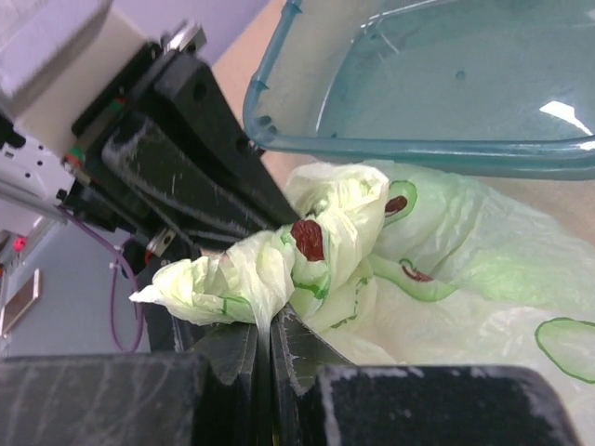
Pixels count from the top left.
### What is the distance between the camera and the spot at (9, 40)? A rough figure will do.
Looking through the camera, the spot at (9, 40) is about 4 inches away.

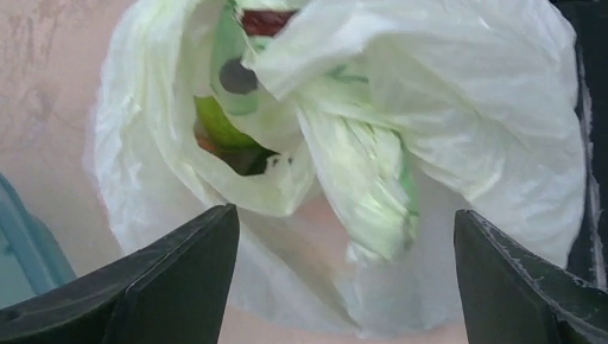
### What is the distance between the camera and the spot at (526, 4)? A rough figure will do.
Looking through the camera, the spot at (526, 4) is about 6 inches away.

